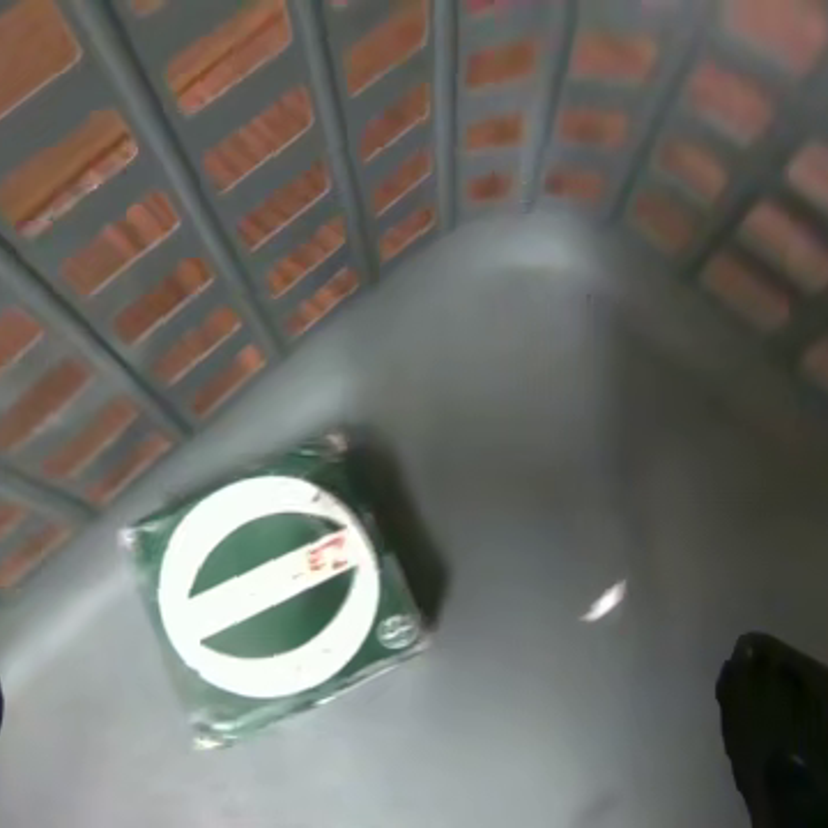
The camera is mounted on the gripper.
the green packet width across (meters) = 0.065
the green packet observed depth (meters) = 0.192
